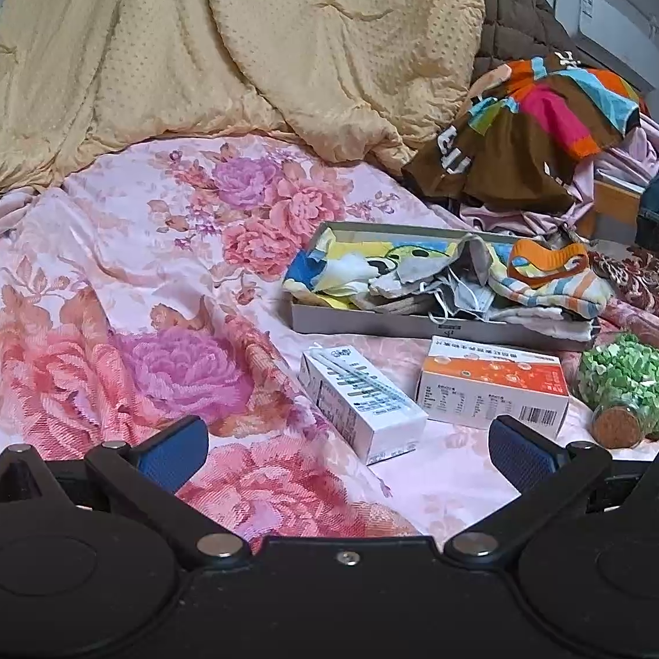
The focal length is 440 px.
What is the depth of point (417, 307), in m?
0.440
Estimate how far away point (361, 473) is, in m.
0.260
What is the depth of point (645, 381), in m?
0.351
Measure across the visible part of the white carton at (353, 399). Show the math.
Actual span ≈ 12.2 cm
Edges: (303, 352), (409, 452)
Span in pixels = sqrt((409 - 303)^2 + (452 - 352)^2) = 146 px
